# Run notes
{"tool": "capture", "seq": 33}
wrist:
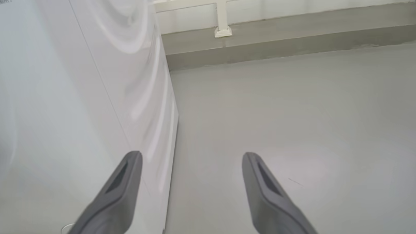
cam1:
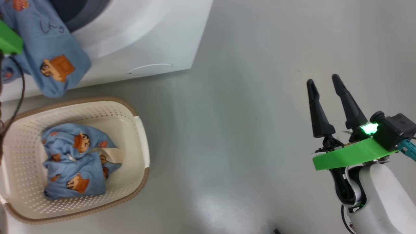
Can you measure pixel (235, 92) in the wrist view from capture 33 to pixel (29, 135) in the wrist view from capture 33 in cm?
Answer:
I get 70.0 cm.
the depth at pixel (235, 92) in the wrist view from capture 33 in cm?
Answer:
Its depth is about 89.5 cm.
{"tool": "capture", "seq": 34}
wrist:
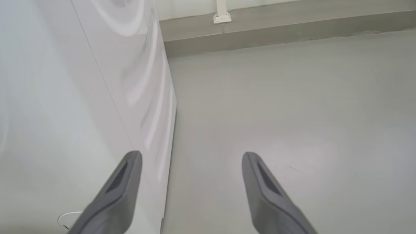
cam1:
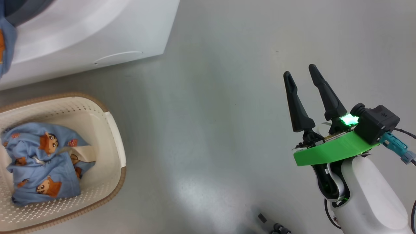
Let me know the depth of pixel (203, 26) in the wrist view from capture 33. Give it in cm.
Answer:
It's roughly 118.2 cm from the lens.
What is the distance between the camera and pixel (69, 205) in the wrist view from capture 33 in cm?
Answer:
I'd say 34.8 cm.
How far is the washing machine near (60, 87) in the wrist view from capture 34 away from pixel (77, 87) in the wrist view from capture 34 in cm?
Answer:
They're about 1.5 cm apart.
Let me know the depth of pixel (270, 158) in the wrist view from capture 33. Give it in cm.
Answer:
It's roughly 63.3 cm from the lens.
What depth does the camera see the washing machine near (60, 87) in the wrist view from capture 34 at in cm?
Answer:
The washing machine near (60, 87) in the wrist view from capture 34 sits about 23.1 cm away.
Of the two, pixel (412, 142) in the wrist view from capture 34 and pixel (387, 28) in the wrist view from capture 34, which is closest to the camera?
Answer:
Closer: pixel (412, 142) in the wrist view from capture 34
